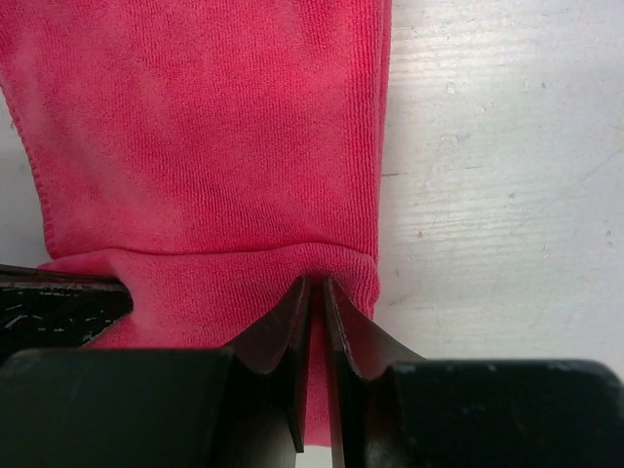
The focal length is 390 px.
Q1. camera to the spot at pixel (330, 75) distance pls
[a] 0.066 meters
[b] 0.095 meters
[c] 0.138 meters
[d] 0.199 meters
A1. c

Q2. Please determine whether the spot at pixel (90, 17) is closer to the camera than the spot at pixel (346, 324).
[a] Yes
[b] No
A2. b

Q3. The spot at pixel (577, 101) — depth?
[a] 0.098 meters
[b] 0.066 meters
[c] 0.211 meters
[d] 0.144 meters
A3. d

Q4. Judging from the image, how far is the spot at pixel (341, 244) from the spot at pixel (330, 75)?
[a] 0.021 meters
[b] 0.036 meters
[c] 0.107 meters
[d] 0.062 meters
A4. d

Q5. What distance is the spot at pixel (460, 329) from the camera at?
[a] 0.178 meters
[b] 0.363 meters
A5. a

